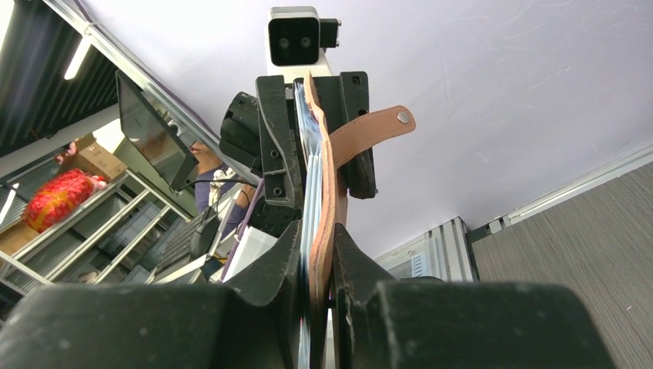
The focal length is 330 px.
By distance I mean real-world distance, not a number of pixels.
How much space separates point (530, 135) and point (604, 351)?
69.9cm

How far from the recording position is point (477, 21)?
0.534 m

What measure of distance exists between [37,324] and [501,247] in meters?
0.675

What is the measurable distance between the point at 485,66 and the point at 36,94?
163.62 inches

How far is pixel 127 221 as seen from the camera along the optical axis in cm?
380.7

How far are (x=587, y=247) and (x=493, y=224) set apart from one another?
0.196 metres

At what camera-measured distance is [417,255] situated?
2.462 feet

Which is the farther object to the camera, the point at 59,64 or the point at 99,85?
the point at 99,85

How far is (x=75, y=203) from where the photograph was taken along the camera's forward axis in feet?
10.953

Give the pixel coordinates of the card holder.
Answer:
(335,202)

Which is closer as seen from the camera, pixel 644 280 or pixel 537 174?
pixel 644 280

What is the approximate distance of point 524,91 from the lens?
1.894ft

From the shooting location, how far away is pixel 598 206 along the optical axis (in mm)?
518

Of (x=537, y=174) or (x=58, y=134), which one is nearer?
(x=537, y=174)

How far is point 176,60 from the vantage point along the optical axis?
662 millimetres

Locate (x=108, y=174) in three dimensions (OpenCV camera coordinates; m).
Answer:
(-2.402, -0.155, 3.718)

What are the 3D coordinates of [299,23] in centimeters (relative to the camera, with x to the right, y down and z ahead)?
(-1.8, -13.0, 26.0)

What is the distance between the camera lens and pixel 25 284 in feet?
9.789
